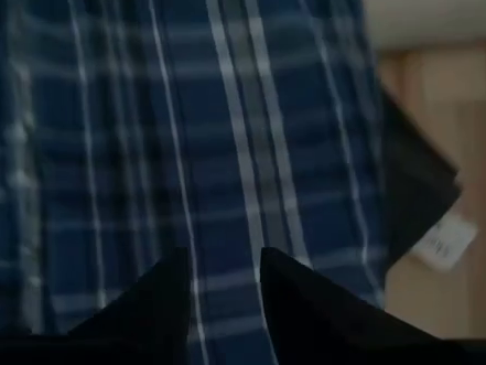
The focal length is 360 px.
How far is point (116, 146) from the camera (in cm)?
15.6
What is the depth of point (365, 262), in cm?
15.1
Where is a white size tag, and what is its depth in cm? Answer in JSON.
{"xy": [441, 247], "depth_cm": 23.8}
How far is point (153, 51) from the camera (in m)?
0.164
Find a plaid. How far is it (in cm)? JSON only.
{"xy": [182, 122], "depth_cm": 16.1}
